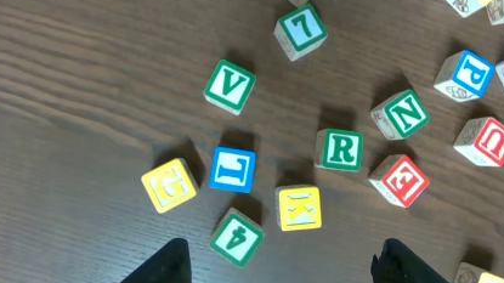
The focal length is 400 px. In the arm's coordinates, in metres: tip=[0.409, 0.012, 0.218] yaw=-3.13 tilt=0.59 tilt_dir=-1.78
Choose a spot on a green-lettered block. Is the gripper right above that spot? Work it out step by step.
Green-lettered block: pixel (238, 233)
Spot straight below the gripper: (239, 197)
Gap right in the picture ≈ -0.001 m
Gap up in the picture ≈ -0.024 m
Picture right, in the arm's axes = (cos(yaw), sin(yaw)) = (cos(-3.13), sin(-3.13)) = (-1.000, -0.012)
Picture up, in the arm's axes = (-sin(yaw), cos(yaw)) = (0.012, -1.000)
Move = gap right × picture right + gap up × picture up = -0.001 × (-1.000, -0.012) + (-0.024) × (0.012, -1.000) = (0.001, 0.024) m
Goal = tip + move = (0.409, 0.012) + (0.001, 0.024) = (0.410, 0.036) m
Distance to move = √(0.001² + 0.024²) = 0.024 m
Lined up (within 0.02 m)? 0.024 ≥ 0.02, so no
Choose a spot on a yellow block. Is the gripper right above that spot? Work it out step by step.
Yellow block: pixel (171, 187)
Spot straight below the gripper: (239, 197)
Gap right in the picture ≈ -0.049 m
Gap up in the picture ≈ 0.009 m
Picture right, in the arm's axes = (cos(yaw), sin(yaw)) = (cos(-3.13), sin(-3.13)) = (-1.000, -0.012)
Picture up, in the arm's axes = (-sin(yaw), cos(yaw)) = (0.012, -1.000)
Move = gap right × picture right + gap up × picture up = -0.049 × (-1.000, -0.012) + 0.009 × (0.012, -1.000) = (0.049, -0.008) m
Goal = tip + move = (0.409, 0.012) + (0.049, -0.008) = (0.458, 0.004) m
Distance to move = √(0.049² + (-0.008)²) = 0.050 m
Lined up (within 0.02 m)? 0.050 ≥ 0.02, so no
